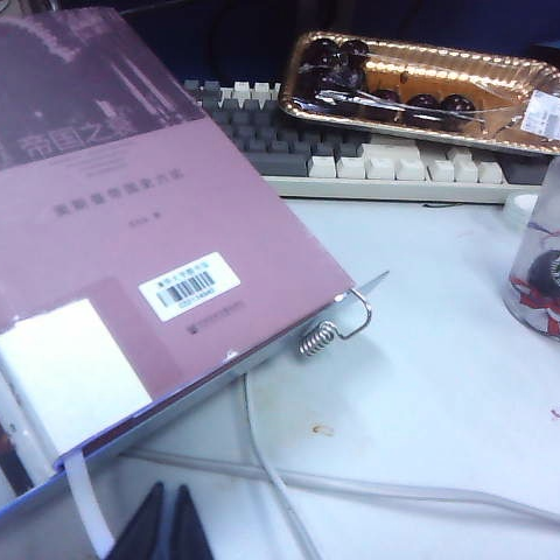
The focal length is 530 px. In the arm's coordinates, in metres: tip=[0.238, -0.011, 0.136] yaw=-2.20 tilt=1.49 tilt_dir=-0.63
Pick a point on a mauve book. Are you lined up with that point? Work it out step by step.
Mauve book: pixel (74, 223)
Going straight down, the gripper lands: below the image
Gap right in the image ≈ -0.053 m
Gap up in the image ≈ 0.134 m
Image right, in the arm's axes = (cos(yaw), sin(yaw)) = (cos(-2.20), sin(-2.20)) = (-0.589, -0.808)
Image up, in the arm's axes = (-sin(yaw), cos(yaw)) = (0.808, -0.589)
Move = gap right × image right + gap up × image up = -0.053 × (-0.589, -0.808) + 0.134 × (0.808, -0.589) = (0.139, -0.036) m
Goal = tip + move = (0.238, -0.011) + (0.139, -0.036) = (0.377, -0.047) m
Length of the move = √(0.139² + (-0.036)²) = 0.144 m
Lined up (within 0.02 m)? 0.144 ≥ 0.02, so no
